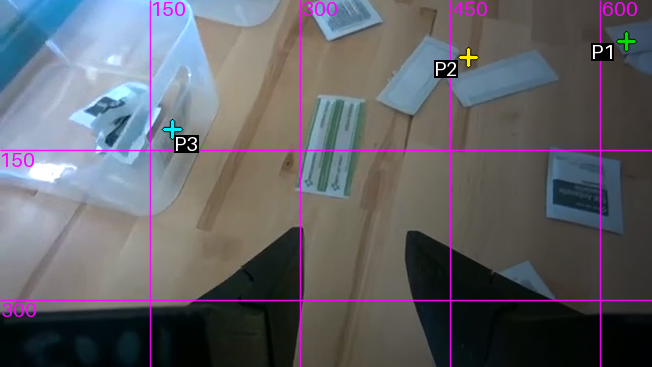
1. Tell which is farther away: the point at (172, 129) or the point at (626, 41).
The point at (626, 41) lies farther out.
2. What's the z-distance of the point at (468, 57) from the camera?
Estimated at 29.0 cm.
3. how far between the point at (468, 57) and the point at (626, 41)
Close to 14.2 cm.
